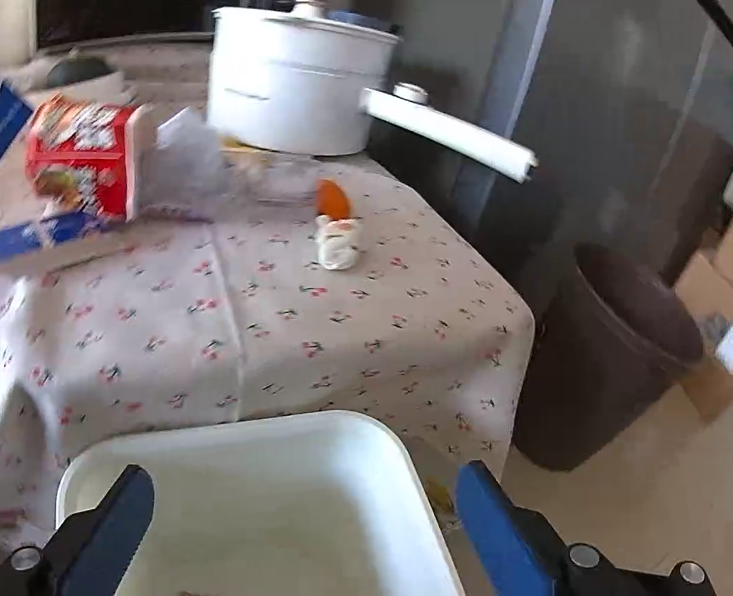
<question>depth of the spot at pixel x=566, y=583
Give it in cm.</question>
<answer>roughly 6.1 cm</answer>
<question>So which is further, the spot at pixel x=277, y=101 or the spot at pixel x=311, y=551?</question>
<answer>the spot at pixel x=277, y=101</answer>
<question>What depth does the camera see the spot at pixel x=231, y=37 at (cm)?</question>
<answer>roughly 41.2 cm</answer>
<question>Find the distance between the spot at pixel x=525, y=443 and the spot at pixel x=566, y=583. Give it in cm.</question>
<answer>roughly 61.1 cm</answer>
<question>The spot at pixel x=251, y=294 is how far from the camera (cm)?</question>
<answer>roughly 26.7 cm</answer>
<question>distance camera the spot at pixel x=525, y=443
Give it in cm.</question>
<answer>roughly 60.9 cm</answer>
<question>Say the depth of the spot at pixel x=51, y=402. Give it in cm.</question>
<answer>roughly 17.5 cm</answer>
